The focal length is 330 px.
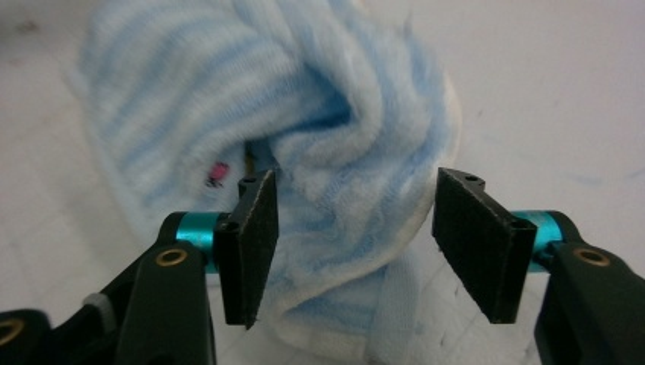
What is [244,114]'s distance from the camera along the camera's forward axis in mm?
127

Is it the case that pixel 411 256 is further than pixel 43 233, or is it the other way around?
pixel 43 233

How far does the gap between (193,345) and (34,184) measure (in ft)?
0.63

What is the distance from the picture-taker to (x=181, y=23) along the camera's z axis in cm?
13.1

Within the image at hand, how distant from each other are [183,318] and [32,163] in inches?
7.97

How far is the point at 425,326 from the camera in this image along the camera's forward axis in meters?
0.12

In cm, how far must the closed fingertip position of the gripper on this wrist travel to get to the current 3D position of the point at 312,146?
2.6

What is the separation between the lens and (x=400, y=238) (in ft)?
0.34

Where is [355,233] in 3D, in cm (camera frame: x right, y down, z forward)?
(1.1, 1.7, 10.8)

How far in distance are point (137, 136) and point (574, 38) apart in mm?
250

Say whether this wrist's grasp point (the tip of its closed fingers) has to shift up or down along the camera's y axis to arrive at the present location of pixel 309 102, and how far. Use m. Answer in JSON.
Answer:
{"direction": "up", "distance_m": 0.038}

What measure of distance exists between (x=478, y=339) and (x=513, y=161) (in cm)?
8.4

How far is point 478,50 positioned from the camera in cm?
20.2

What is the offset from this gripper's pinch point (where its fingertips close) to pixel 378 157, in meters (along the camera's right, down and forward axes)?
(0.011, -0.015, 0.005)

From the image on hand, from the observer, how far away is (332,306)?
0.12m

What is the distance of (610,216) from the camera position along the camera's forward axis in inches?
5.32

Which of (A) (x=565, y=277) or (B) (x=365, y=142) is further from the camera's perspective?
(B) (x=365, y=142)

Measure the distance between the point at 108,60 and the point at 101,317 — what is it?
125 mm

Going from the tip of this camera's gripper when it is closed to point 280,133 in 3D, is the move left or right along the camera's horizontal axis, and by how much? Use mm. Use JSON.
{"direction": "left", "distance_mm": 26}

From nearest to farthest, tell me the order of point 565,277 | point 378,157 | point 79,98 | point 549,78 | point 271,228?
point 565,277, point 271,228, point 378,157, point 549,78, point 79,98

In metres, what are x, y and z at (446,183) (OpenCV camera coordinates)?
(0.035, 0.000, 0.093)

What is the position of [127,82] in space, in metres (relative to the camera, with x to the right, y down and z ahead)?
(-0.086, -0.044, 0.146)

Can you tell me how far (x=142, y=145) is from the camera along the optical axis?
0.493 ft

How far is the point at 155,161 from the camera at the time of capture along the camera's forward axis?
14.8 centimetres

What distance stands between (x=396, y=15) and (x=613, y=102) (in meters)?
0.14

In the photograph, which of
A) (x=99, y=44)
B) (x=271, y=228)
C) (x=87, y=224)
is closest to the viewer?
(x=271, y=228)

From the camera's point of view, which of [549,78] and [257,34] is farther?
[549,78]
